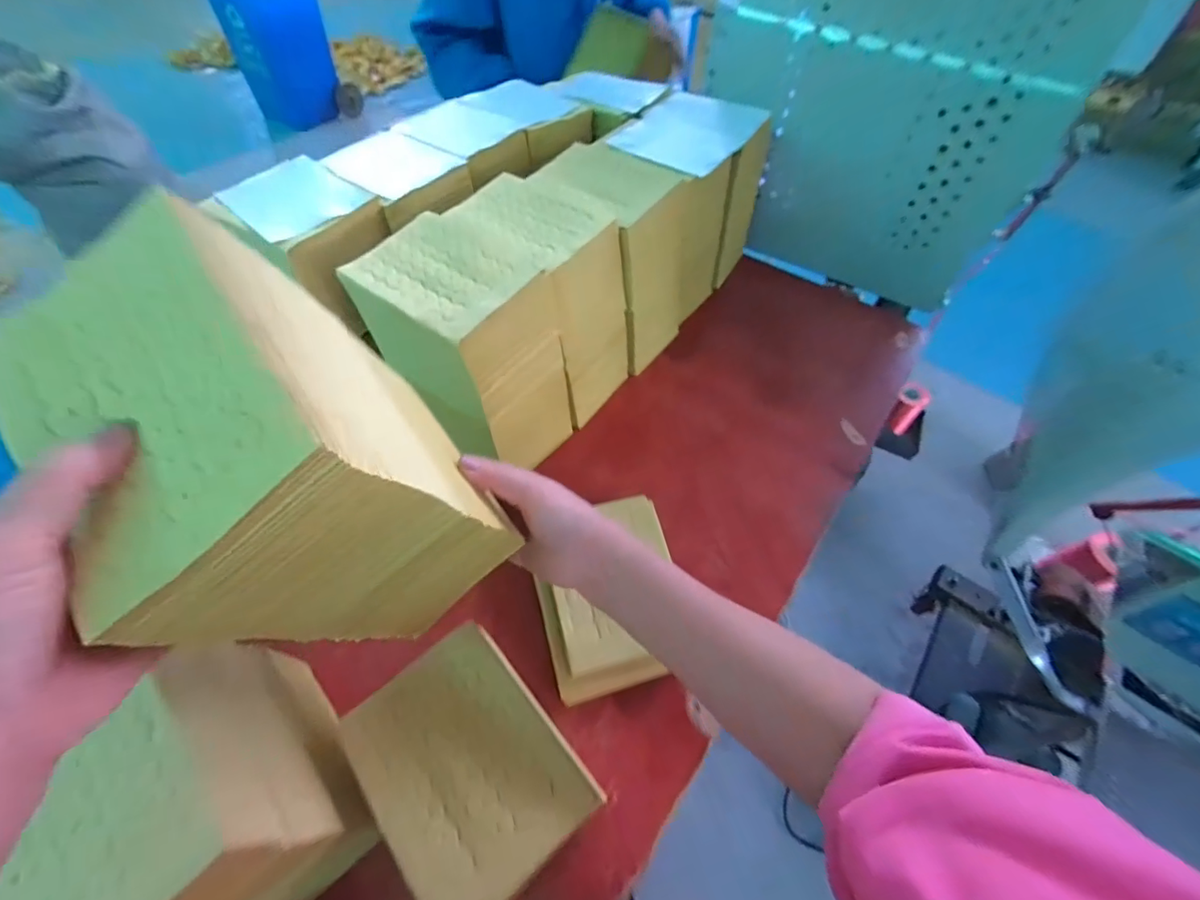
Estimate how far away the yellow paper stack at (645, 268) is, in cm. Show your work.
Edges: (574, 144), (673, 340)
Actual size ~ 28.9 cm
Size in the image = sqrt((673 - 574)**2 + (340 - 144)**2) = 220 px
Focal length ~ 510 px
Depth = focal length * actual size / size in the image = 510 * 28.9 / 220 = 67.0 cm
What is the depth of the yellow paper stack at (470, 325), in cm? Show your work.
Edges: (405, 225), (550, 454)
Actual size ~ 29.3 cm
Size in the image = sqrt((550 - 405)**2 + (454 - 225)**2) = 271 px
Depth = focal length * actual size / size in the image = 510 * 29.3 / 271 = 55.1 cm
